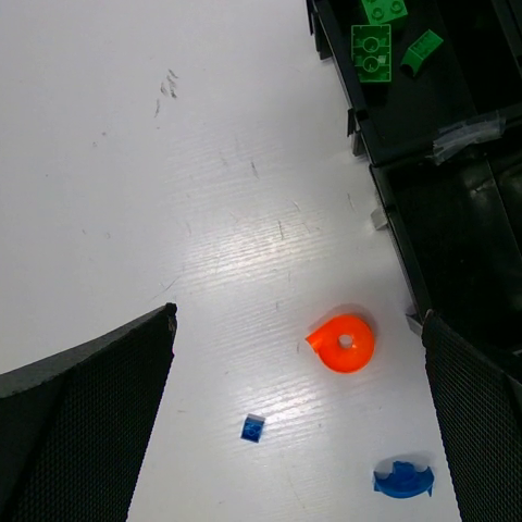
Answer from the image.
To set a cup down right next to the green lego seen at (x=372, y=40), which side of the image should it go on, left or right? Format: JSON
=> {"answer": "right"}
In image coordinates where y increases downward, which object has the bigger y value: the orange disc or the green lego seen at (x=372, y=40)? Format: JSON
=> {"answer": "the orange disc"}
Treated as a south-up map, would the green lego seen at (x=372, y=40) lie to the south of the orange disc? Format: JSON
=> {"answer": "yes"}
